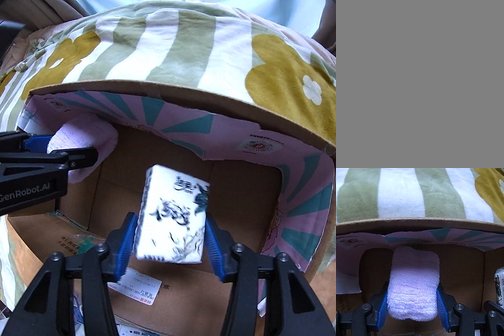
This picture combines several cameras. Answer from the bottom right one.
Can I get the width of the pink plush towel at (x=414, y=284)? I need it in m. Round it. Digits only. 0.05
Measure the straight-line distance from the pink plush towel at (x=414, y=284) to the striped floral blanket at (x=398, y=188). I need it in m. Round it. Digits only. 0.15
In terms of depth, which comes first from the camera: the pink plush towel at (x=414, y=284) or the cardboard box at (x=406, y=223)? cardboard box
